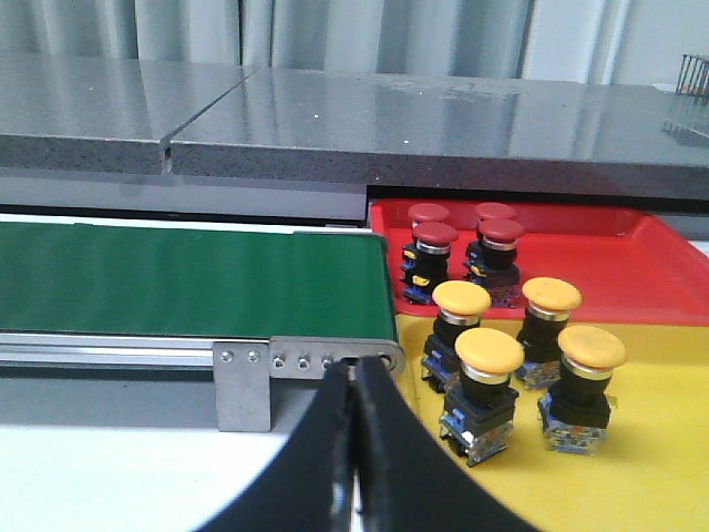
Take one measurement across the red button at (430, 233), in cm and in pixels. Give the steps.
Actual size: about 3.8 cm
Opposite edges: (412, 233), (458, 233)
Size in pixels = 458 - 412 = 46 px
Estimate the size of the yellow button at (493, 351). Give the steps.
Actual size: about 3.7 cm
Opposite edges: (456, 345), (523, 356)
Size in pixels = sqrt((523 - 456)^2 + (356 - 345)^2) = 68 px
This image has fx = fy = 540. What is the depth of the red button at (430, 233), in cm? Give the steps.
Distance = focal length * actual size / size in pixels = 540 * 3.8 / 46 = 44.6 cm
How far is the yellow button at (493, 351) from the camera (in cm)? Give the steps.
Distance = focal length * actual size / size in pixels = 540 * 3.7 / 68 = 29.4 cm
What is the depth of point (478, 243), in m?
0.523
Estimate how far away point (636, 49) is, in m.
1.131
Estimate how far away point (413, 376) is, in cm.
40.5
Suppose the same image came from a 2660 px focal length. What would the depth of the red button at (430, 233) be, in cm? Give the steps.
Distance = focal length * actual size / size in pixels = 2660 * 3.8 / 46 = 219.7 cm
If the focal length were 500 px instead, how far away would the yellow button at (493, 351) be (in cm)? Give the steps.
Distance = focal length * actual size / size in pixels = 500 * 3.7 / 68 = 27.2 cm
